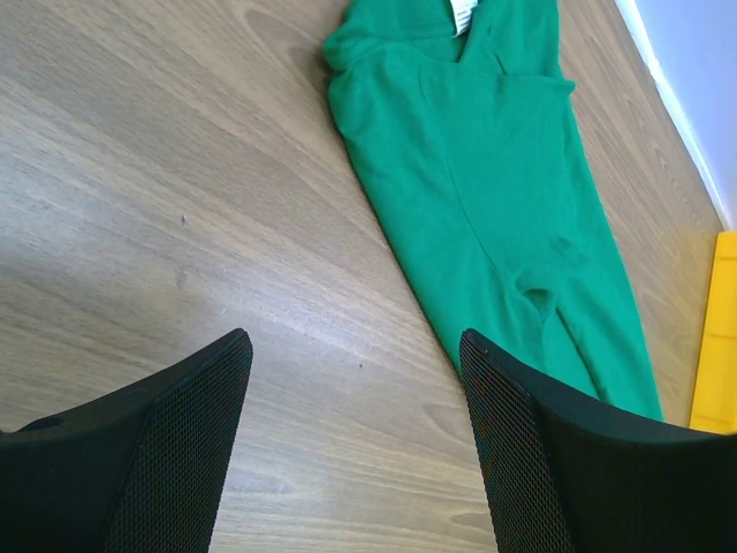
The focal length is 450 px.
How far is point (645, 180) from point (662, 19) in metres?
0.177

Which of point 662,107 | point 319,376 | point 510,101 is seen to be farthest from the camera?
point 662,107

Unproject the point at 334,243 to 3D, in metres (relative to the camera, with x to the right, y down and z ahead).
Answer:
(-0.021, -0.022, 0.255)

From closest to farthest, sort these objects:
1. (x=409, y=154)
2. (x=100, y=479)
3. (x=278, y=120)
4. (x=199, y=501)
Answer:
(x=100, y=479) → (x=199, y=501) → (x=278, y=120) → (x=409, y=154)

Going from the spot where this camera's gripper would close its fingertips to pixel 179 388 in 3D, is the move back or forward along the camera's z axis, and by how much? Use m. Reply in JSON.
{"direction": "back", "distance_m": 0.053}

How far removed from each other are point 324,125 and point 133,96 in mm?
96

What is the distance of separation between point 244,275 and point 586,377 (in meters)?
0.376

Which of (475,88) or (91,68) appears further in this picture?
(475,88)

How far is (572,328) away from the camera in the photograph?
0.419 metres

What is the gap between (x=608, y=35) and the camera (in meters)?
0.458

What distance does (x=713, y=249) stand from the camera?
71.5 centimetres

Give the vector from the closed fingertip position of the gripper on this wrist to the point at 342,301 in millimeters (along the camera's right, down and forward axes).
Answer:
(-11, -6, 111)

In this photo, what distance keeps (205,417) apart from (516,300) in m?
0.293

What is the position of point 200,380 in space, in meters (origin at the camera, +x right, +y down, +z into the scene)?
(-0.041, 0.023, 0.107)

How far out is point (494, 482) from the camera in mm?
110

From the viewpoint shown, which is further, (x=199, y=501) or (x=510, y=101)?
(x=510, y=101)

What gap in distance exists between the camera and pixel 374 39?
254 mm

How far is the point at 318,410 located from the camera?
0.253 meters

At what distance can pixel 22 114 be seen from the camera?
0.164 m

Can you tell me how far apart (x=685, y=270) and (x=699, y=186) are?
13.4cm

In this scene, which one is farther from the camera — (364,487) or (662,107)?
(662,107)

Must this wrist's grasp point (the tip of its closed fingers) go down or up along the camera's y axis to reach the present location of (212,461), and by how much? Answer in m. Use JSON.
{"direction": "down", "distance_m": 0.030}

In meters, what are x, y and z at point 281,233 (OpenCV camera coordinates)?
(-0.047, -0.026, 0.234)

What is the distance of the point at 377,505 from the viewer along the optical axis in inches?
11.14

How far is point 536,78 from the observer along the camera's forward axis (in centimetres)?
35.8

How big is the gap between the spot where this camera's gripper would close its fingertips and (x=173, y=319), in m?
0.098

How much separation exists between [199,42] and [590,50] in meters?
0.389
